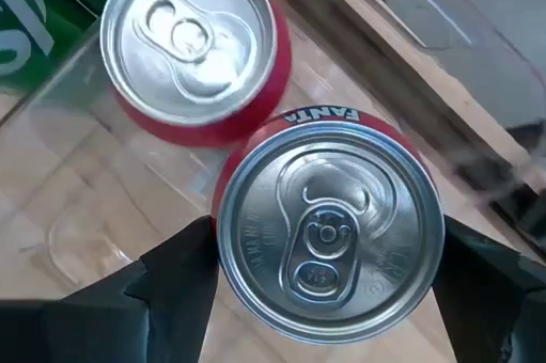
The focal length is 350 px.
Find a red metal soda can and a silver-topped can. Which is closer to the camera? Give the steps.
Red metal soda can: pixel (197, 44), depth ~ 10.7 cm
Silver-topped can: pixel (328, 215), depth ~ 8.3 cm
Compare the depths: 8.3 < 10.7
Closer to the camera: silver-topped can
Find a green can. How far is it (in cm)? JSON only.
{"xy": [10, 22], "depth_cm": 13.7}
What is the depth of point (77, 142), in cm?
23.1
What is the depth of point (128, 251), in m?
0.231
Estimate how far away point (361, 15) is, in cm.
22.1
